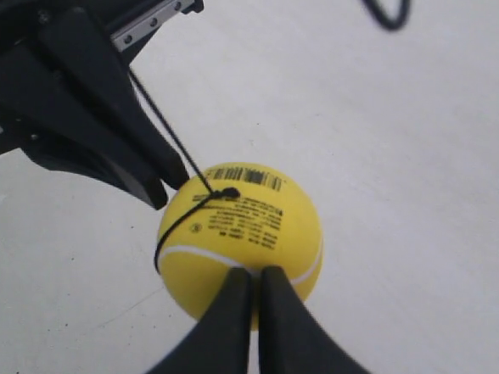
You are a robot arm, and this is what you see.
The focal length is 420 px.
1. Which side of the fingers is the ball at 243,223 on, and how far over?
4 millimeters to the left
2. Approach-axis distance from fingertips to the ball at 243,223, please.
5 millimeters
3. How far vertically does the ball at 243,223 sit from the gripper's forward line, in the gripper's own frame?
21 millimeters up
